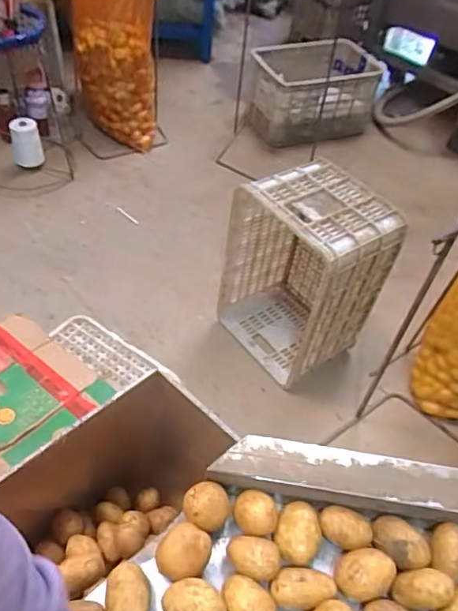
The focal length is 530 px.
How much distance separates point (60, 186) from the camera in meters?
2.321

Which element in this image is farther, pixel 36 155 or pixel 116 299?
pixel 36 155

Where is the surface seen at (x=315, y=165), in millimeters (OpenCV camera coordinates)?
(246, -399, 1580)

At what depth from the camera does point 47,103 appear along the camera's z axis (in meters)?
2.476

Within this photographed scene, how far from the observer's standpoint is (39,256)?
2007 millimetres

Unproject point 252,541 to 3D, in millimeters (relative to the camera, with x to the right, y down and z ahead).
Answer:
(24, 238, 516)

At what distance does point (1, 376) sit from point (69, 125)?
183.3cm

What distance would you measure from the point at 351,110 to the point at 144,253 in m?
1.357

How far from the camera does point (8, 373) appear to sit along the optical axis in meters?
1.081

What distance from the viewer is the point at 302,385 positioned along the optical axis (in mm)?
1697

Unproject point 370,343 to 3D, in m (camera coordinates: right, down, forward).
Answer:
(0.540, 0.150, 2.057)

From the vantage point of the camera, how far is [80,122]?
2.570 meters

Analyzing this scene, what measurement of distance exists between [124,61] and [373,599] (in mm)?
2380

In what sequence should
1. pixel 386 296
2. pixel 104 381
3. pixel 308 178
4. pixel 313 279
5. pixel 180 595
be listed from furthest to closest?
pixel 386 296 > pixel 313 279 > pixel 308 178 > pixel 104 381 > pixel 180 595

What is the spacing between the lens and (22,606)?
32.8cm

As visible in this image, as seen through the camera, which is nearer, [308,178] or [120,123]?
[308,178]

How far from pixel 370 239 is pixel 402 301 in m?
0.910

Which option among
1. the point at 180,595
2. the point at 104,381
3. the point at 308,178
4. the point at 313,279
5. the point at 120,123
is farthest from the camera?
the point at 120,123

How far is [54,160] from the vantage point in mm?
2364

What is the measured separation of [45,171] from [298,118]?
129.1cm

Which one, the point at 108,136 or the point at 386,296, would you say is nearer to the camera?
the point at 386,296

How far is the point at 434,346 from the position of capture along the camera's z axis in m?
1.655

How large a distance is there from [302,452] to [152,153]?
2274mm
